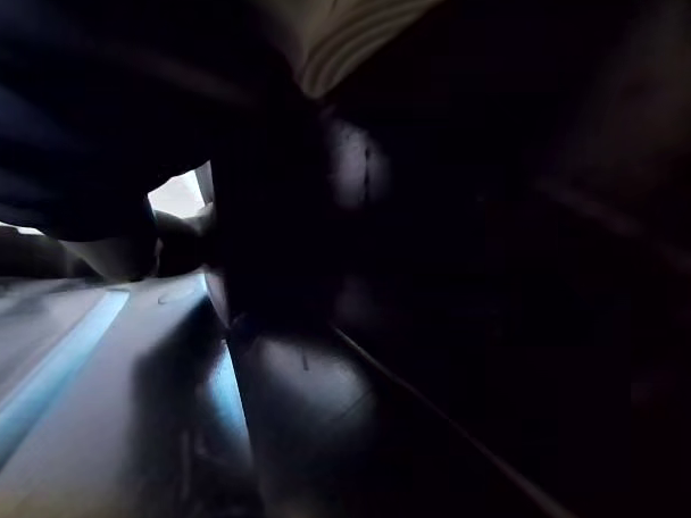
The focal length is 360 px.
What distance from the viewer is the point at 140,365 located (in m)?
0.069

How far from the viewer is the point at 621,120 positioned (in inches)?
3.08

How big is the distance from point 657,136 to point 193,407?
102 mm

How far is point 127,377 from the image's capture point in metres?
0.065

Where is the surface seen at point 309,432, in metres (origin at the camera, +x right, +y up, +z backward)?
(-0.006, -0.030, -0.061)

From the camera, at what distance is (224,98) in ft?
0.203

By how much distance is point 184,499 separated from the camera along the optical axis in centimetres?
4.3

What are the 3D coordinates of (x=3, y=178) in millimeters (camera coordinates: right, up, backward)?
(-56, 13, -56)

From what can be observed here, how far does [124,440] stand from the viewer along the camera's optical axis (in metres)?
0.051

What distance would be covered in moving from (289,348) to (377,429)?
0.029 m

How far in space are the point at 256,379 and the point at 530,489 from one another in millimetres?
54

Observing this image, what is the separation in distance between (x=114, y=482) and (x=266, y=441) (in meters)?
0.021

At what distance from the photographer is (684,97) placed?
70 millimetres

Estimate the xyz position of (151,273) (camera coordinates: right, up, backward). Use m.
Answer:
(-0.061, -0.004, -0.109)

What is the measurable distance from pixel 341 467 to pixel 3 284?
17.2 centimetres

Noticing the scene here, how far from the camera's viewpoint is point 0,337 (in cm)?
8.8

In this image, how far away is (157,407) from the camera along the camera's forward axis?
0.058 meters
